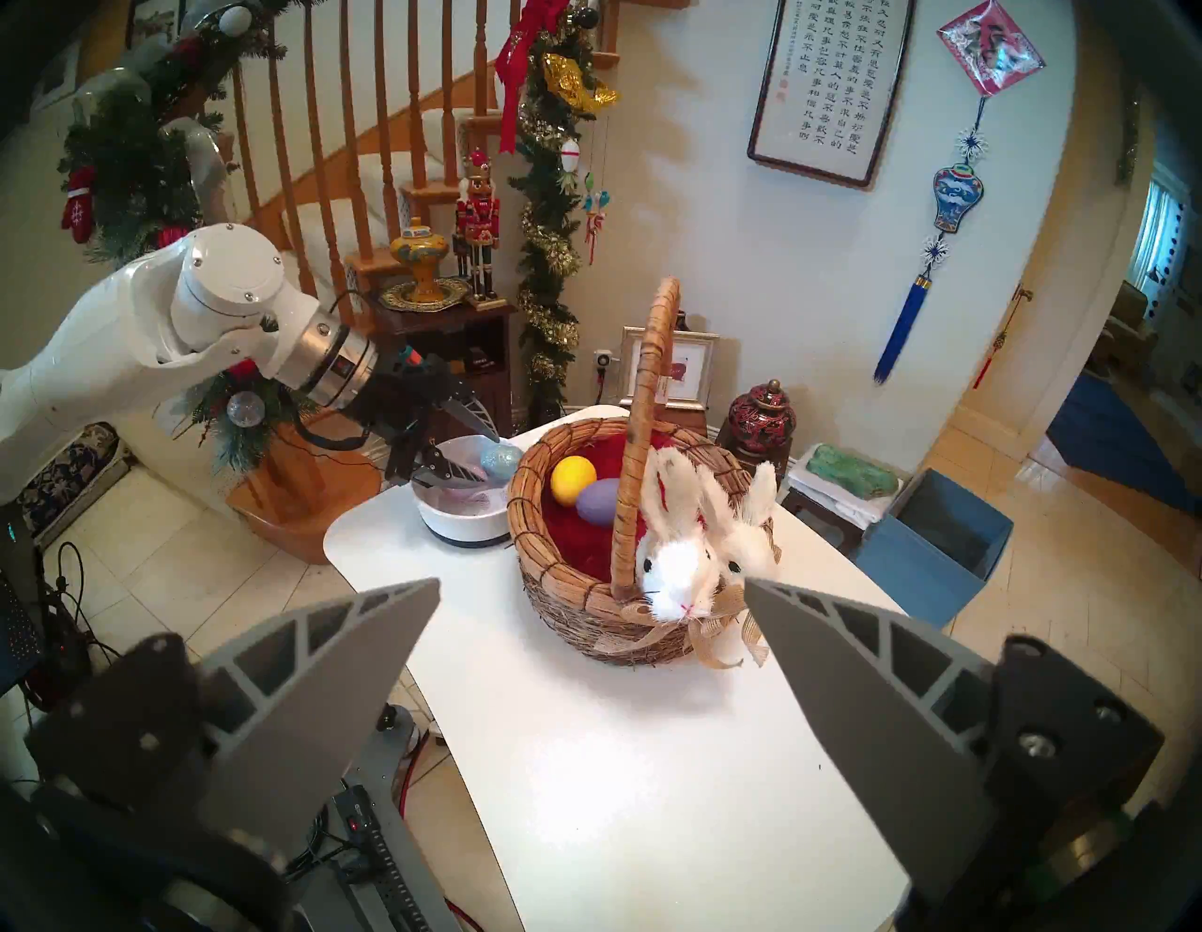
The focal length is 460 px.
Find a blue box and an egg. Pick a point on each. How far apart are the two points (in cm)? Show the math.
Blue box: pixel (932, 551), depth ~ 115.7 cm
Egg: pixel (574, 474), depth ~ 39.7 cm
Difference across the image ~ 98.4 cm
Depth difference = 115.7 - 39.7 = 76.0 cm
Total distance = sqrt(difference across the image**2 + depth difference**2) = sqrt(98.4**2 + 76.0**2) = 124.3 cm
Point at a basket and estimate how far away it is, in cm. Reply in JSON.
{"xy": [603, 619], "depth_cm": 31.3}
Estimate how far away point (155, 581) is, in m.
1.246
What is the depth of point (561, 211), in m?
1.208
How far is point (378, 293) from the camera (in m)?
1.249
